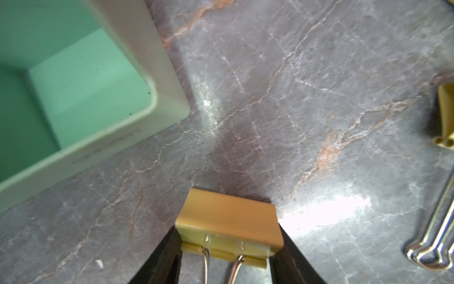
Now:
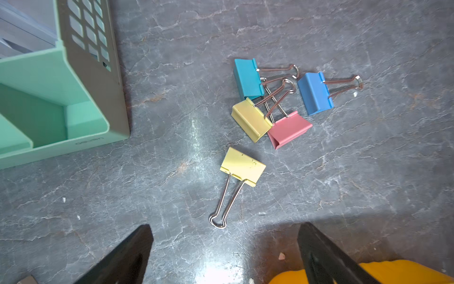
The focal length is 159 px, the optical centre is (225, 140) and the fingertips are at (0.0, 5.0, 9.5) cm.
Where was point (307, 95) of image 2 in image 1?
out of view
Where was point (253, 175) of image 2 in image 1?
out of view
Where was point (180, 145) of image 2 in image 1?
[314, 105]
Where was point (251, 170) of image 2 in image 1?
out of view
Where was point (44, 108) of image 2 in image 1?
out of view
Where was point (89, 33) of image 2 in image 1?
out of view
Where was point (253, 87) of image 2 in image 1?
out of view
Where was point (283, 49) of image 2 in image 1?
out of view
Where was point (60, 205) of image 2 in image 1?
[96, 274]
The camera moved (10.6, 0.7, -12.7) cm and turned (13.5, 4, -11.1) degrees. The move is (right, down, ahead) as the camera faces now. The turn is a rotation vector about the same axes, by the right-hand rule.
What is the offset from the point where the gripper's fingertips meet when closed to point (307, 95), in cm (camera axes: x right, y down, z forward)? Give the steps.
In image 1: out of view, so can't triangulate
Estimated depth: about 22.6 cm
Right of the camera: about 11.6 cm
Down from the camera: about -6.0 cm
From the fingertips = (right, down, depth) - fingertips = (11.6, -6.0, 22.6) - (0.0, 5.0, 9.5) = (11.6, -11.0, 13.1) cm
Between the fingers? no
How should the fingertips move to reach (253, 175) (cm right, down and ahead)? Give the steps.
In image 1: out of view, so can't triangulate
Estimated depth: about 20.5 cm
Right of the camera: about 3.6 cm
Down from the camera: about 4.2 cm
From the fingertips = (right, down, depth) - fingertips = (3.6, 4.2, 20.5) - (0.0, 5.0, 9.5) = (3.6, -0.8, 11.0) cm
Between the fingers? no
